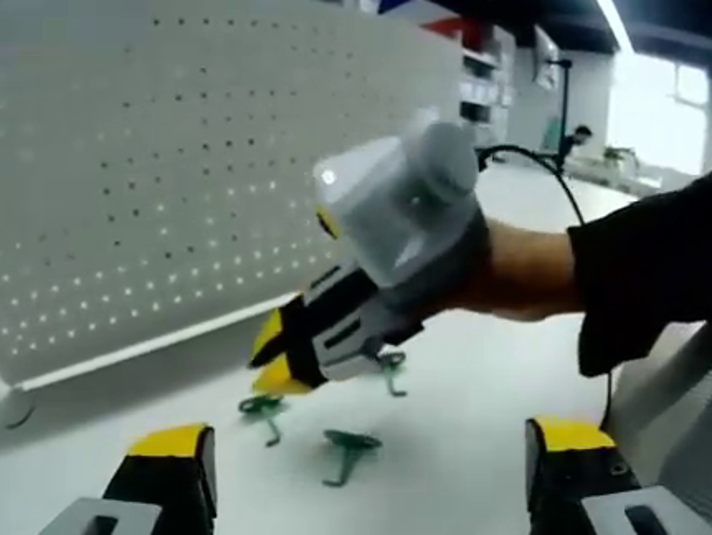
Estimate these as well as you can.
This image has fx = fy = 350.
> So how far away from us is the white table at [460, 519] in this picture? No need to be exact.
Close to 0.19 m.
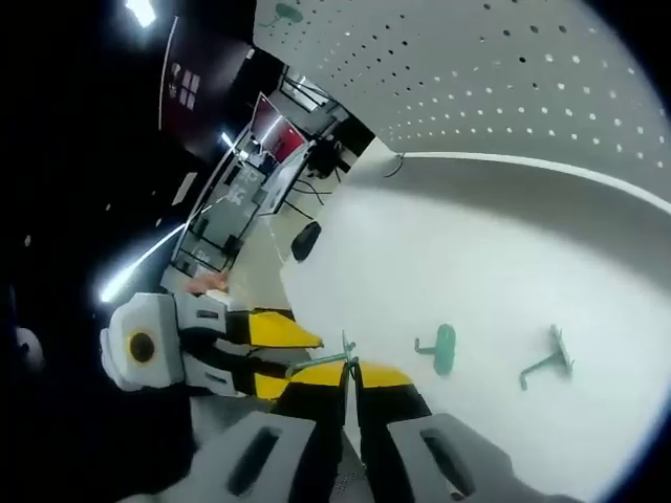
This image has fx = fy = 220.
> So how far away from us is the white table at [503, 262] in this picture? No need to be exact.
Close to 0.17 m.
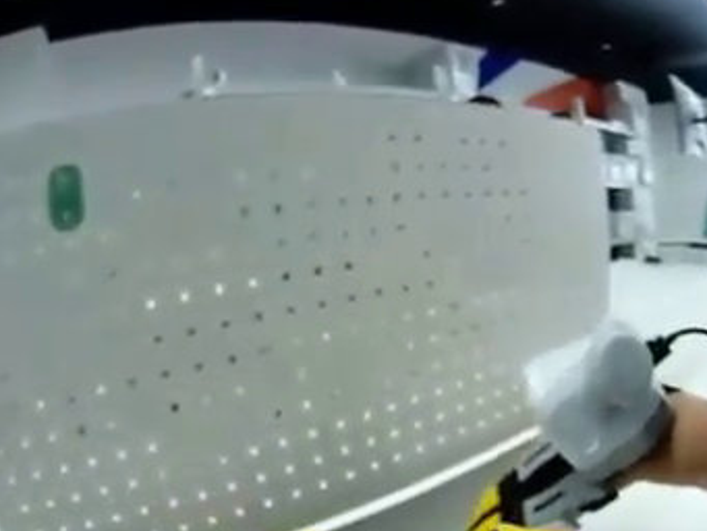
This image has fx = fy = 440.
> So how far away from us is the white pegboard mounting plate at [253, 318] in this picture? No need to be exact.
Close to 0.32 m.
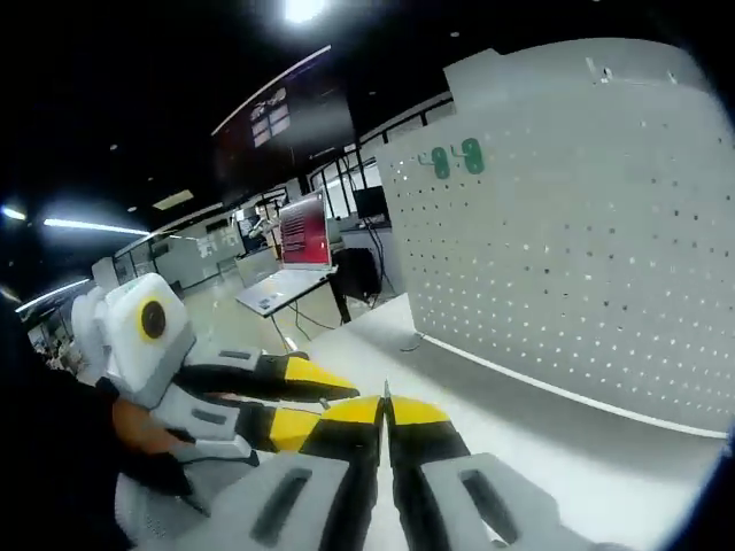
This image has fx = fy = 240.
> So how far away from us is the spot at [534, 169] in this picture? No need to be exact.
Close to 0.19 m.
